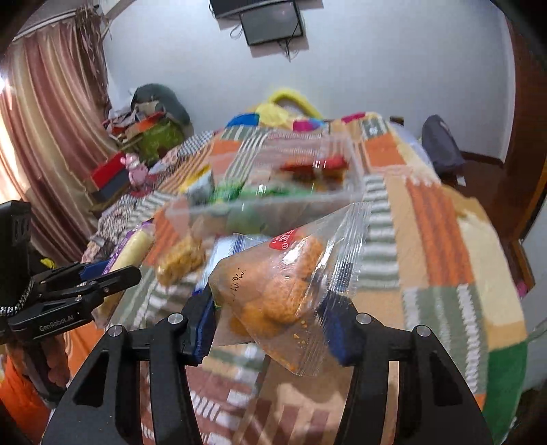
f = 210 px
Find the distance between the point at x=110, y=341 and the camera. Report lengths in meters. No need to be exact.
0.05
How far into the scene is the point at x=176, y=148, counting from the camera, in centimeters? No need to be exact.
119
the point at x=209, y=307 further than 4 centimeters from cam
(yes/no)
Yes.
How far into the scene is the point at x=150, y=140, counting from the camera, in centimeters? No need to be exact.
140
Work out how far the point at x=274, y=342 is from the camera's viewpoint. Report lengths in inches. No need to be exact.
3
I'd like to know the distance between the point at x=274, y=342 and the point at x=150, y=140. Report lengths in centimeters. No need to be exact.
177
